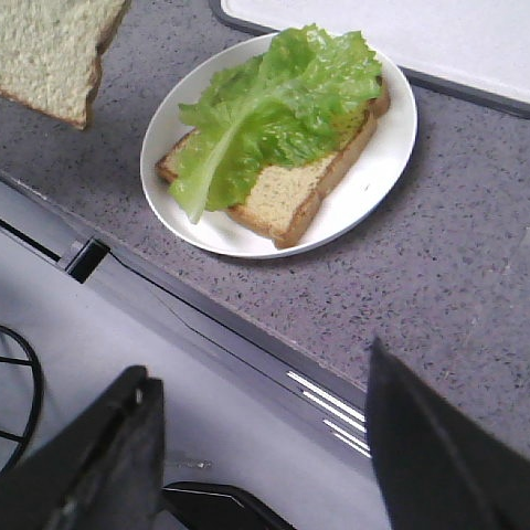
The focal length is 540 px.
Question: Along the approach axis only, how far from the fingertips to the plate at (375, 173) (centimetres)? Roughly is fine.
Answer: 23

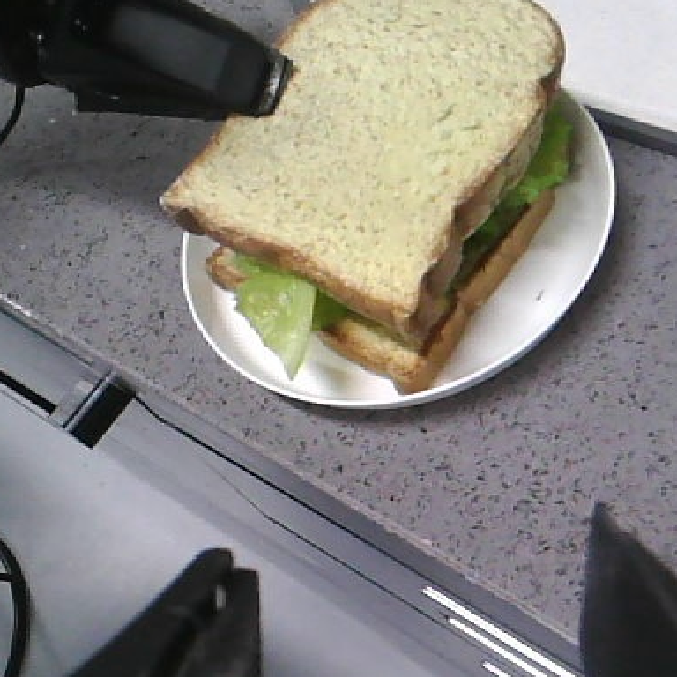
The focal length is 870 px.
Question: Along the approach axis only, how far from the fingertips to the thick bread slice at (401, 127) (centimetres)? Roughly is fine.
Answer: 23

